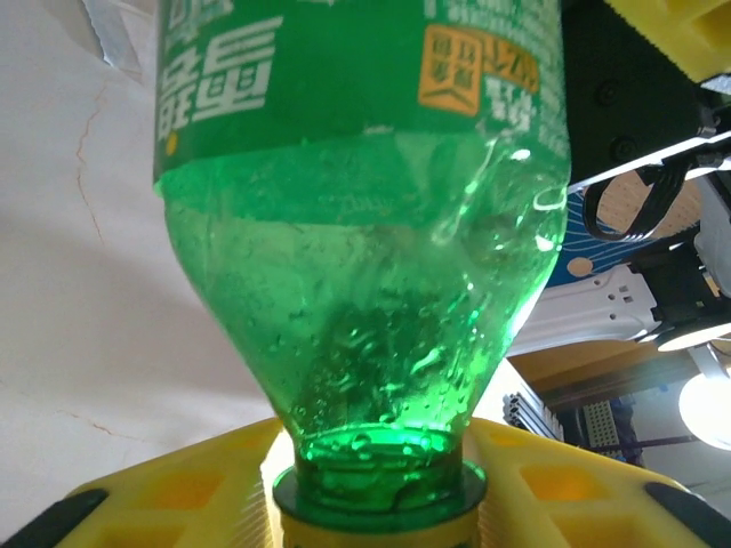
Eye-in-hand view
- the spot at pixel <569, 262> depth value (centimetres): 64.2
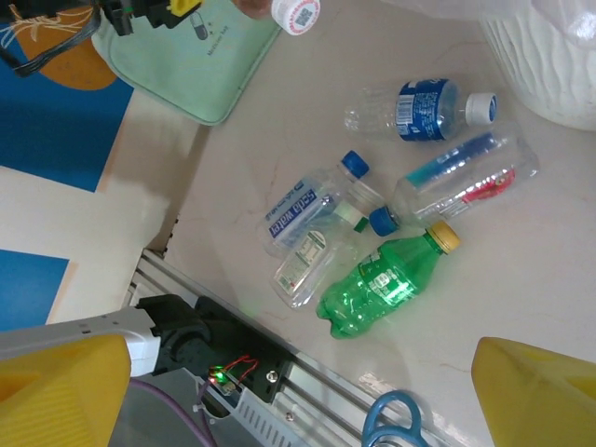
- the spot at pixel <250, 31> depth value (centimetres): 59.3
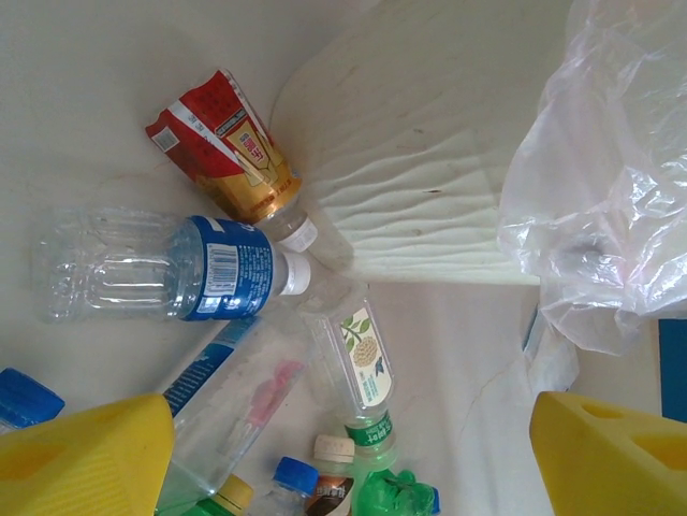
- the spot at pixel <557, 26> depth value (centimetres): 16.4
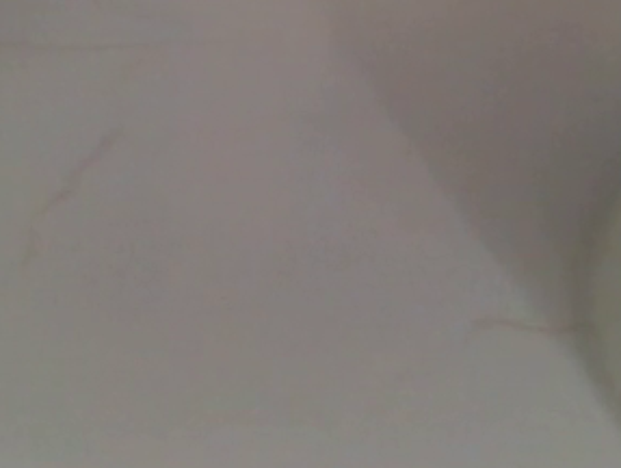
- the spot at pixel <288, 198> depth value (centimetres): 43.4
